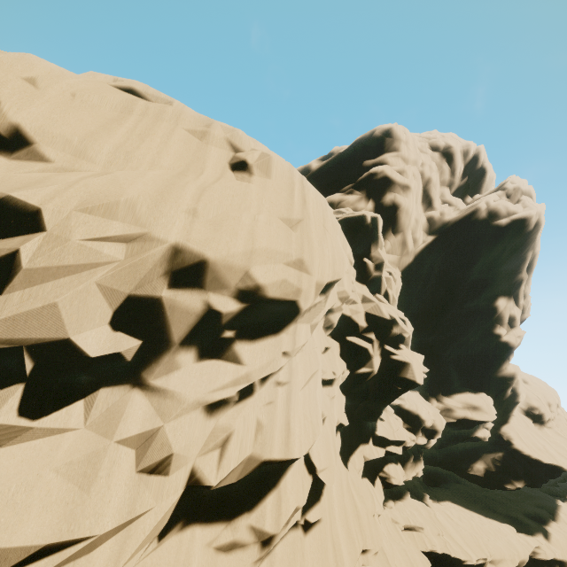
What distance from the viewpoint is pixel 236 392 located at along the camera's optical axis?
244 inches

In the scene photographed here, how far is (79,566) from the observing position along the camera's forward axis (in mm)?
4133

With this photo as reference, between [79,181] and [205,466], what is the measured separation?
20.0 feet

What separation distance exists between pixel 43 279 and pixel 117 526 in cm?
407

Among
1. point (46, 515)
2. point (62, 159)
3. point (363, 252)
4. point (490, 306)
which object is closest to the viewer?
point (46, 515)

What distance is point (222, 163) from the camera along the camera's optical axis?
30.0 ft

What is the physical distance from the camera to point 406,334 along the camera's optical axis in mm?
15641

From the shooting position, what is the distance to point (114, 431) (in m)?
4.90

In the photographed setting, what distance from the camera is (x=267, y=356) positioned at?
22.3 ft

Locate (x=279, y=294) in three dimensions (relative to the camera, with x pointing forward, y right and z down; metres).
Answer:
(6.71, -0.09, 0.26)

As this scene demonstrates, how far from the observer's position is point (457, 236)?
26.6m

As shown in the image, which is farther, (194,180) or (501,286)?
(501,286)

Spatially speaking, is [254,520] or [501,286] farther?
[501,286]

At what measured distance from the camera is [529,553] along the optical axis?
22.8 metres

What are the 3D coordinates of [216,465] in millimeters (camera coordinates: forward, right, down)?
(5680, -1340, 3647)

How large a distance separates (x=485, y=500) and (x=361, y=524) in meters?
30.1

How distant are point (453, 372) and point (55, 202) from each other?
109ft

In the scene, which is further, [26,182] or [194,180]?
[194,180]

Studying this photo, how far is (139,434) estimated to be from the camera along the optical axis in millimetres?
5035

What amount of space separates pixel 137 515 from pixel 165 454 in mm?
925

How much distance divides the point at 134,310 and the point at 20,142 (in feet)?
15.6

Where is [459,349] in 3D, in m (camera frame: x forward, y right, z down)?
(30.22, 18.75, 7.04)

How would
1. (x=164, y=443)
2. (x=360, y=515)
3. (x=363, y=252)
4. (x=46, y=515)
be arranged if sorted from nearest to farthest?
(x=46, y=515), (x=164, y=443), (x=360, y=515), (x=363, y=252)
